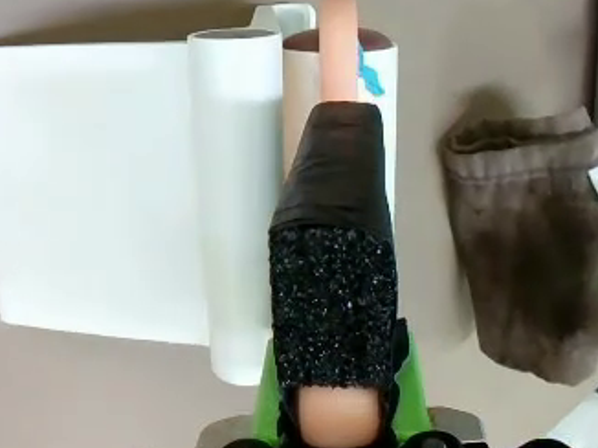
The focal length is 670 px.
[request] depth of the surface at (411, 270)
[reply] 0.389 m
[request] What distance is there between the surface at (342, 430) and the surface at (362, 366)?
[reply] 0.013 m
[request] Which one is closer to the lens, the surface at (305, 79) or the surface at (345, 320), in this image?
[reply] The surface at (345, 320)
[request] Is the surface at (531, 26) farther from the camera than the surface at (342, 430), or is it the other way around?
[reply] The surface at (531, 26)
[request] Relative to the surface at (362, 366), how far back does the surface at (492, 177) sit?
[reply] 0.260 m
